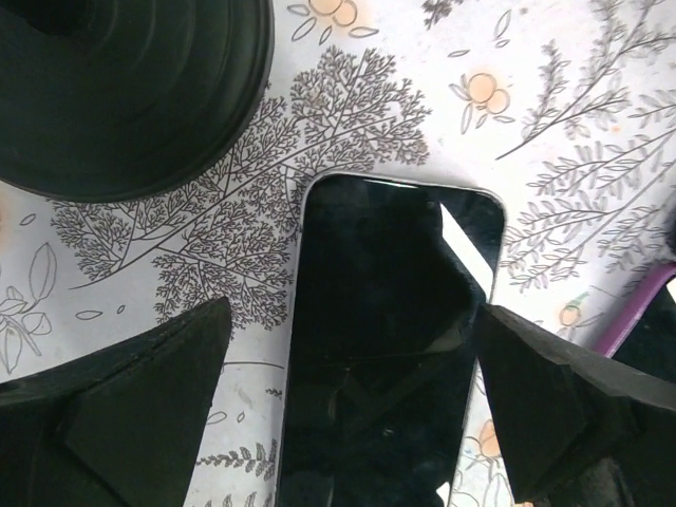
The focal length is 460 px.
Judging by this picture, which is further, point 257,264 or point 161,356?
point 257,264

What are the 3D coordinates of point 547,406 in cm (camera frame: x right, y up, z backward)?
(4.4, -3.2, -9.3)

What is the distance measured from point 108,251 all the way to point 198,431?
0.07 meters

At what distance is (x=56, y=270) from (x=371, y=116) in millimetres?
121

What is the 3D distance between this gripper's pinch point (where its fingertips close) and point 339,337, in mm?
16

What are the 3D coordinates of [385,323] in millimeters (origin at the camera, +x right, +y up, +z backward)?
(17, -25, -163)

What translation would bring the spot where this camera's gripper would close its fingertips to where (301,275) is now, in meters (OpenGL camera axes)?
(-0.016, 0.013, -0.007)

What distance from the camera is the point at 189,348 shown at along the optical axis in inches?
4.74

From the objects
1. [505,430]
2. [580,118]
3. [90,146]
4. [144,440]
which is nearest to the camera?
[144,440]

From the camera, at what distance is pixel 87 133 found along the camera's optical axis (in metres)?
0.14

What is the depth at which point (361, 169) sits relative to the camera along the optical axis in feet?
0.52

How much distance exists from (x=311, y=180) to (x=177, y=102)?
4.8 centimetres

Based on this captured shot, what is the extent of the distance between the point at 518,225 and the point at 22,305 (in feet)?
0.59

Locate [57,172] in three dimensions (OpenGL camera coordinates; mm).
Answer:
(-86, 25, -142)

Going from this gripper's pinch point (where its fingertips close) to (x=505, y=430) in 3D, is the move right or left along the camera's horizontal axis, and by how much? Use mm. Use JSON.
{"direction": "right", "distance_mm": 41}

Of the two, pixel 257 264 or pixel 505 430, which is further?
pixel 257 264

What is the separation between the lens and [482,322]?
0.465 ft

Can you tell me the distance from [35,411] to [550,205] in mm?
163

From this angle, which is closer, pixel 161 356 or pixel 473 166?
pixel 161 356

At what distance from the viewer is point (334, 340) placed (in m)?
0.16

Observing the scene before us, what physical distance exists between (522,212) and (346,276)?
2.74 inches

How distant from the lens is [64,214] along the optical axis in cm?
15.6

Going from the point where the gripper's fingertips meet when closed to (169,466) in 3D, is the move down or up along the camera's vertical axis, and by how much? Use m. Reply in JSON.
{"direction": "down", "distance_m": 0.030}

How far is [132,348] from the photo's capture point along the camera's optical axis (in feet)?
0.34

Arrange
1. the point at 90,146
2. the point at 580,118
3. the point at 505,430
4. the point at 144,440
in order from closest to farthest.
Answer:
the point at 144,440
the point at 505,430
the point at 90,146
the point at 580,118

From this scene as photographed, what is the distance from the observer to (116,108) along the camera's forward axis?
0.451 ft

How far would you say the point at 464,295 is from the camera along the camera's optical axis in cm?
16.3
